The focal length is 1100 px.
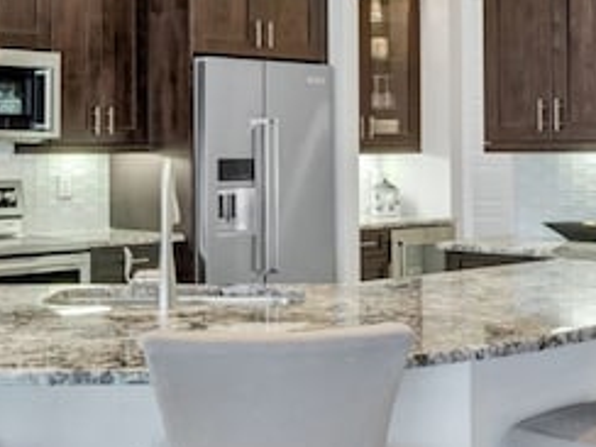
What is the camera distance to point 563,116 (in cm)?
456

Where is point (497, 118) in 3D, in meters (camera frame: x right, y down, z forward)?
(0.87, -0.46, 4.80)

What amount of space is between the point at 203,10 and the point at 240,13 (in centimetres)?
23

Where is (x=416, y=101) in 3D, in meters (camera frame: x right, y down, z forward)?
(0.77, -0.79, 7.08)

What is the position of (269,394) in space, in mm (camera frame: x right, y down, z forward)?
(-44, 272, 1765)

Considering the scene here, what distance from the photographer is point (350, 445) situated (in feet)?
6.04

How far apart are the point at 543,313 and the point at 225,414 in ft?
3.50

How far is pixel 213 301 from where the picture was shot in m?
2.81

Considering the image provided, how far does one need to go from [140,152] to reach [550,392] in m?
3.42

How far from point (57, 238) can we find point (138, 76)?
93 centimetres

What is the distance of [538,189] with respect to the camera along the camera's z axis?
5.16 meters

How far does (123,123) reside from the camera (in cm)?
558

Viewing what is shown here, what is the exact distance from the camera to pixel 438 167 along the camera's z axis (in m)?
7.14

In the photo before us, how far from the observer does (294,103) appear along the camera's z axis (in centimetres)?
579

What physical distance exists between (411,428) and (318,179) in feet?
11.6

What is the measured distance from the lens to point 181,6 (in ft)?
17.9

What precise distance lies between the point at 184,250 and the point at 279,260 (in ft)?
1.75

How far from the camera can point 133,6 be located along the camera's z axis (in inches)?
221
